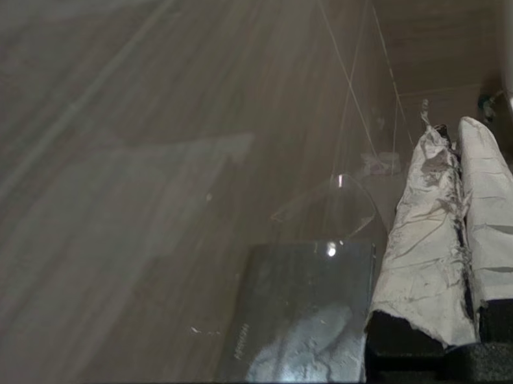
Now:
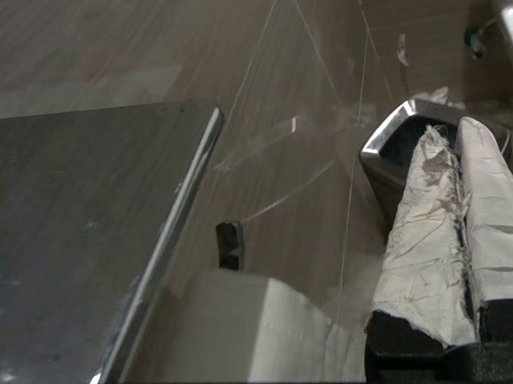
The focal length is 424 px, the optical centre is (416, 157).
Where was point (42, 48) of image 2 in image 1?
[262, 197]
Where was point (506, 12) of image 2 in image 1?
out of view
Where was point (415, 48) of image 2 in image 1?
[436, 110]
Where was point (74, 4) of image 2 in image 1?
[270, 166]
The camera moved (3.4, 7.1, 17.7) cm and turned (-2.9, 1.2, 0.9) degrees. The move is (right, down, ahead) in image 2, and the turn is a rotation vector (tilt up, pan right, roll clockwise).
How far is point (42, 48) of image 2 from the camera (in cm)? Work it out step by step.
Same point in image 1: (262, 197)
Lens distortion: too large to triangulate
Depth by eye: about 20.0 cm
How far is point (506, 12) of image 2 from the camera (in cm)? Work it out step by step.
Same point in image 1: out of view, so can't triangulate
Depth by eye: about 68.8 cm
